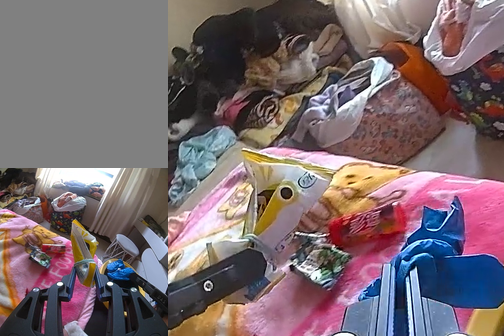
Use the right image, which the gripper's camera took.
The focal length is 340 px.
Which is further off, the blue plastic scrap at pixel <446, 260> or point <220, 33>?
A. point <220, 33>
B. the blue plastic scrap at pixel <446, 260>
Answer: A
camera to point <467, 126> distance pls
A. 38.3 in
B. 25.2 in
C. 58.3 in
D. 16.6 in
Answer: C
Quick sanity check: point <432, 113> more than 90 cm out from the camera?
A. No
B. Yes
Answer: B
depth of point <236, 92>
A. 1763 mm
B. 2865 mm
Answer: A
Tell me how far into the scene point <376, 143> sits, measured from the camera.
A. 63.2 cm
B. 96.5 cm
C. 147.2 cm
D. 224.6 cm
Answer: C
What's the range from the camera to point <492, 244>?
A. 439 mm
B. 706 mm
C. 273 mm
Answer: C
